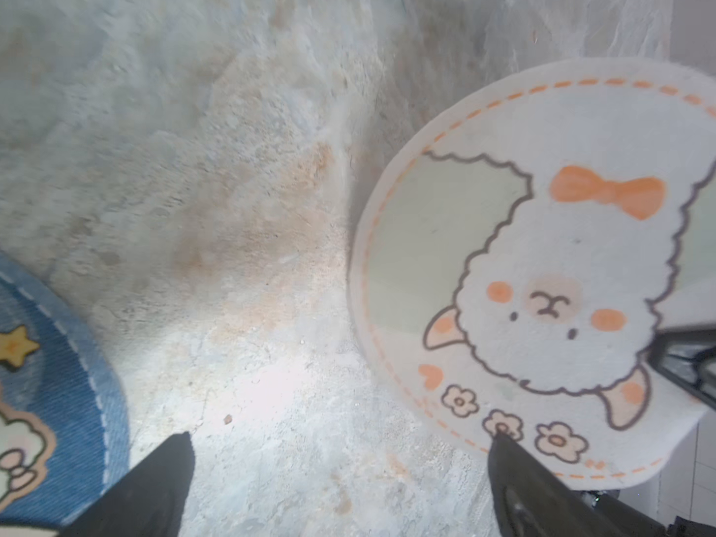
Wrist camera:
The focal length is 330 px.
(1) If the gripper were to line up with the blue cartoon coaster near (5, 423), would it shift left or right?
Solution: left
